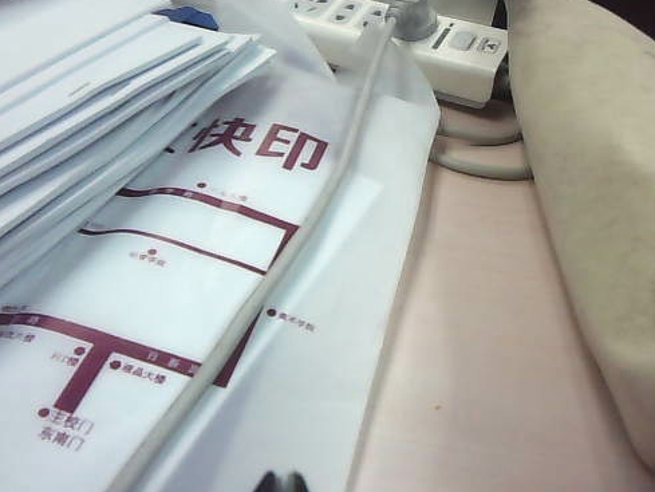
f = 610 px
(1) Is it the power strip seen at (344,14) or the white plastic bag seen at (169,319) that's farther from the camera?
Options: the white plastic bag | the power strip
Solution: the power strip
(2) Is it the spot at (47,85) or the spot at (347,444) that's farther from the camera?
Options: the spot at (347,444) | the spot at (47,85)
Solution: the spot at (47,85)
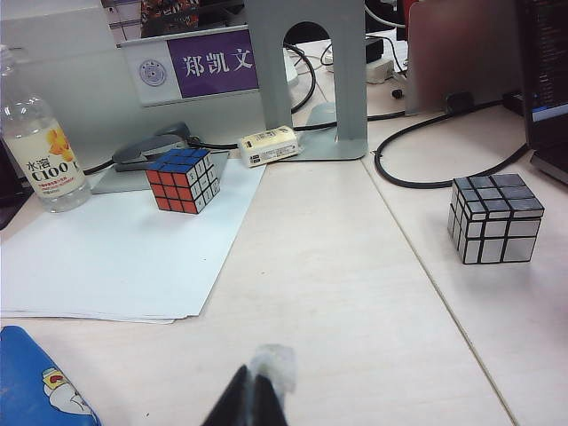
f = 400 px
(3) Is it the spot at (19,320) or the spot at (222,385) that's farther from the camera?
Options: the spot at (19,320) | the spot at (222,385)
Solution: the spot at (19,320)
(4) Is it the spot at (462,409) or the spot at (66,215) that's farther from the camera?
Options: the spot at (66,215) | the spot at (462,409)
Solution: the spot at (66,215)
